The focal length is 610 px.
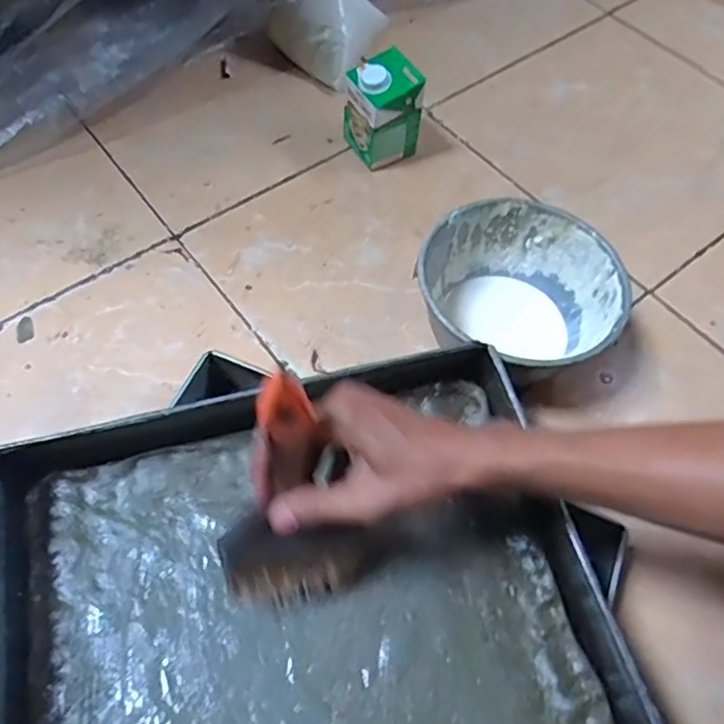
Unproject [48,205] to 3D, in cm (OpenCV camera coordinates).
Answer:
(-38.6, -19.2, 74.6)

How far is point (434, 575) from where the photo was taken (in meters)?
0.481

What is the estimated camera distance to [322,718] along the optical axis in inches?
16.88

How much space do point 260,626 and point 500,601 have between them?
0.607ft

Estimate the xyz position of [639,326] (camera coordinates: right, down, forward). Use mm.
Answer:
(312, -40, 681)

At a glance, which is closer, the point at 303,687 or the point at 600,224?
the point at 303,687

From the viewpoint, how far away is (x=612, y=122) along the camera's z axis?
2.807ft

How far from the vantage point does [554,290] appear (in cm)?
66.7

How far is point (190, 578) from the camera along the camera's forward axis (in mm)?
469

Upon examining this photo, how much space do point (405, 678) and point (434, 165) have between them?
24.13 inches

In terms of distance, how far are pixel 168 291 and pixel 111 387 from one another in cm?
12.9

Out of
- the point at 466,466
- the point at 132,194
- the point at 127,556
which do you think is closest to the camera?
the point at 466,466

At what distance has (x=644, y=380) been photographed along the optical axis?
25.48 inches

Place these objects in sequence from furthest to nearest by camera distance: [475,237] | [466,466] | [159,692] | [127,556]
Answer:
[475,237]
[127,556]
[159,692]
[466,466]

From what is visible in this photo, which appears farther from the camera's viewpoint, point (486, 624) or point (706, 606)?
point (706, 606)

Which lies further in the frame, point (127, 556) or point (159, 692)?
point (127, 556)

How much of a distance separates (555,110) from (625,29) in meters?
0.238

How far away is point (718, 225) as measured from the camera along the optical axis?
76.9 centimetres

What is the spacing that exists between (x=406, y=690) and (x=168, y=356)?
392 mm

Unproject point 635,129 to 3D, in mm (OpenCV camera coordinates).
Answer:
(383, -326, 850)

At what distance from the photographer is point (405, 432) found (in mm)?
369

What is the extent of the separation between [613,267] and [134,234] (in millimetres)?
541

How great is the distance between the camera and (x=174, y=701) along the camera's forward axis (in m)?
0.428
